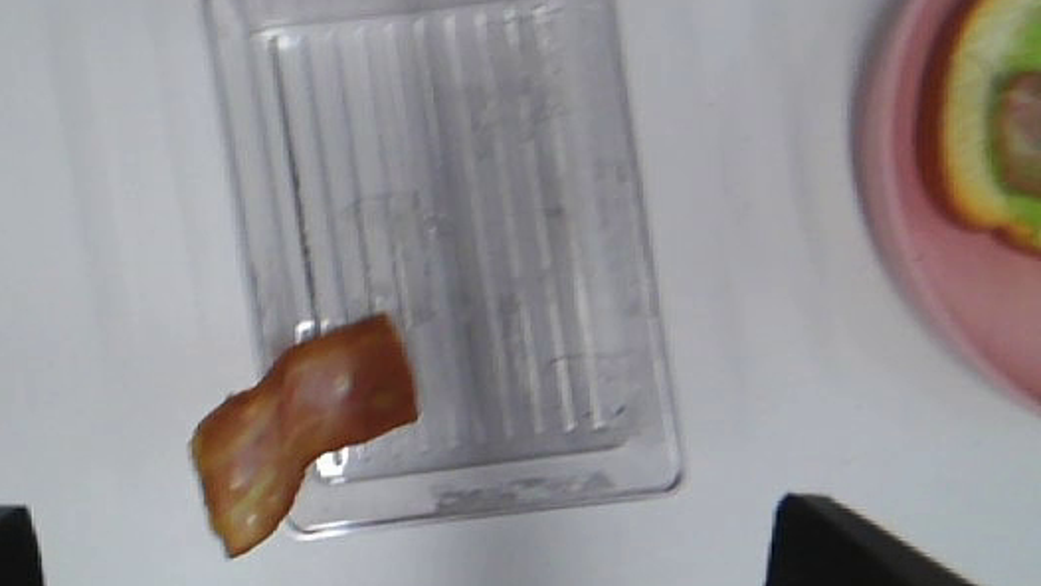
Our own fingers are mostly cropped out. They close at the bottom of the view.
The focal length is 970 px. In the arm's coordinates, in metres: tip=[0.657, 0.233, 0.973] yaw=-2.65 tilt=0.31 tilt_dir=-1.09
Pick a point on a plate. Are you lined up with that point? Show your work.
Plate: pixel (976, 288)
Going straight down, the gripper lands at: (387, 364)
Error right in the image: about 0.211 m
Error up in the image: about 0.033 m
Image right, in the arm's axes = (cos(yaw), sin(yaw)) = (cos(-2.65), sin(-2.65)) = (-0.882, -0.472)
Image up, in the arm's axes = (-sin(yaw), cos(yaw)) = (0.472, -0.882)
Move = error right * image right + error up * image up = 0.211 * (-0.882, -0.472) + 0.033 * (0.472, -0.882) = (-0.171, -0.129) m
Goal = tip + move = (0.657, 0.233) + (-0.171, -0.129) = (0.486, 0.104) m
Length of the move = sqrt((-0.171)^2 + (-0.129)^2) = 0.214 m
Lined up (within 0.02 m)? 0.214 >= 0.02, so no
